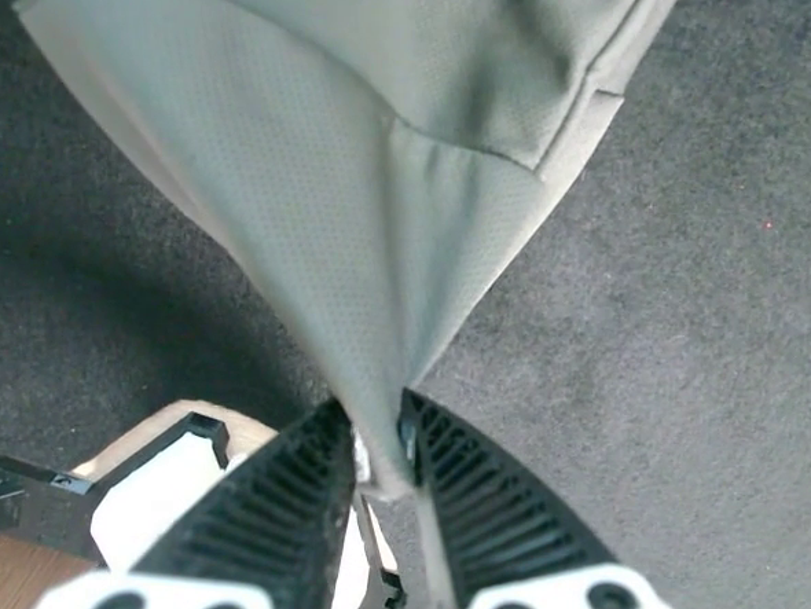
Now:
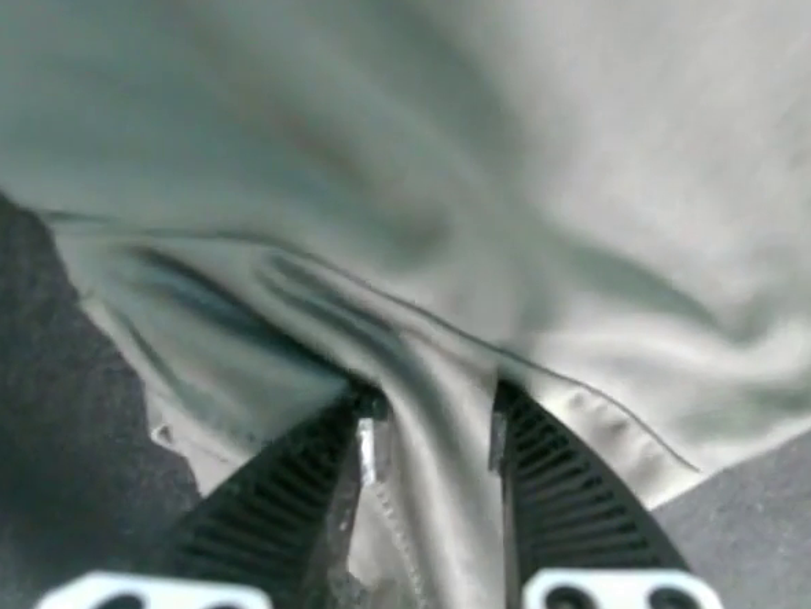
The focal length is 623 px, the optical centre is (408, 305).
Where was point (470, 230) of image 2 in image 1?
out of view
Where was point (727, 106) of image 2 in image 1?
out of view
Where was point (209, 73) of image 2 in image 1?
out of view
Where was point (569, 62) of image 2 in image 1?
out of view
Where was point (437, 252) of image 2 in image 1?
out of view
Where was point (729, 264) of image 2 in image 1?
out of view
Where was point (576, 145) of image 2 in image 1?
out of view
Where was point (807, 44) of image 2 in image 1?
out of view
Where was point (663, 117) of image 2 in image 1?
out of view
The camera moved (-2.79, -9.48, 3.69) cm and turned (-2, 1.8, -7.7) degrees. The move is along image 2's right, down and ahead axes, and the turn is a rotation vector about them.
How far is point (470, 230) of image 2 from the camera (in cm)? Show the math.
Same point in image 1: out of view, so can't triangulate
Estimated depth ≈ 11.9 cm
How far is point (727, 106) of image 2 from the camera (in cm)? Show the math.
Same point in image 1: out of view, so can't triangulate
Estimated depth ≈ 10.8 cm
